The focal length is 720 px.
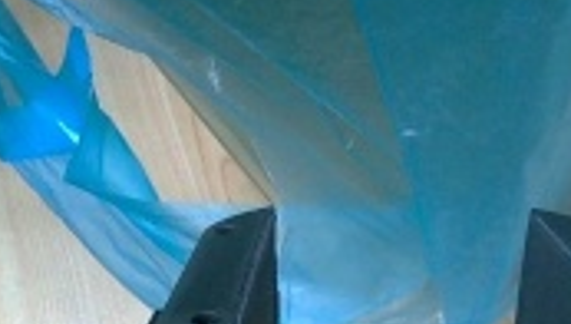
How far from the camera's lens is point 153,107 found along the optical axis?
345 millimetres

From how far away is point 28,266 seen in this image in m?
0.311

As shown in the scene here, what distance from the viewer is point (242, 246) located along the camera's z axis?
0.094 m

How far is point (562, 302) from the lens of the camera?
8.7cm

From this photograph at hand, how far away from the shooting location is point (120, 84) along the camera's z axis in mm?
363

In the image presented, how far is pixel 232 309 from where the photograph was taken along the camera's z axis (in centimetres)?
7.7

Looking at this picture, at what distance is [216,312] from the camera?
0.251 feet
